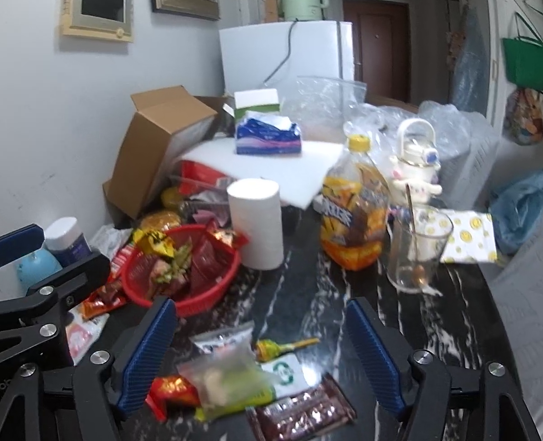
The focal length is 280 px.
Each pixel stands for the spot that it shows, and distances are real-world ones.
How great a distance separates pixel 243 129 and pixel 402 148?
328 millimetres

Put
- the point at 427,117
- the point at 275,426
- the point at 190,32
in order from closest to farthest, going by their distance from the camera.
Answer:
the point at 275,426 → the point at 427,117 → the point at 190,32

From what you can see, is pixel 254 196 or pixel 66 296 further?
pixel 254 196

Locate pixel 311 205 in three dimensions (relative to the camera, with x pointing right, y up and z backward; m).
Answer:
(0.087, 0.033, -0.598)

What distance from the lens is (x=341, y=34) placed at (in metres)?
0.83

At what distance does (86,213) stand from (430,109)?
0.94 metres

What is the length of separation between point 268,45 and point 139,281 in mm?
919

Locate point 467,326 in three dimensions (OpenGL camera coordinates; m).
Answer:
(0.278, -0.147, -0.300)

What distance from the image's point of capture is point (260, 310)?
0.37 metres

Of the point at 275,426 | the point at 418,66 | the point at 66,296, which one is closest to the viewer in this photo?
the point at 66,296

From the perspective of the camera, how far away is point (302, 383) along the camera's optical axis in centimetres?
26.6

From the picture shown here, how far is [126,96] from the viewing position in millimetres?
584

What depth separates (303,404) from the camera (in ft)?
0.76

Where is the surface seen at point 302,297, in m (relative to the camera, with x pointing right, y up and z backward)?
(0.044, -0.109, -0.385)

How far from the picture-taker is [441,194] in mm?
606

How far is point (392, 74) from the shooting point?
10.270 ft

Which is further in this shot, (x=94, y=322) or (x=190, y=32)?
(x=190, y=32)

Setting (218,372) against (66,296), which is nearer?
(66,296)

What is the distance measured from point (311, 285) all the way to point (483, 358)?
0.917ft

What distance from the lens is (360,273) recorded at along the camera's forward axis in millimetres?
416

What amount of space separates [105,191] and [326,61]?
85.6 cm

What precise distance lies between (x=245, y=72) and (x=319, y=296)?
0.91m

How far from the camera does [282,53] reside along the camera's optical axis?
2.934 feet
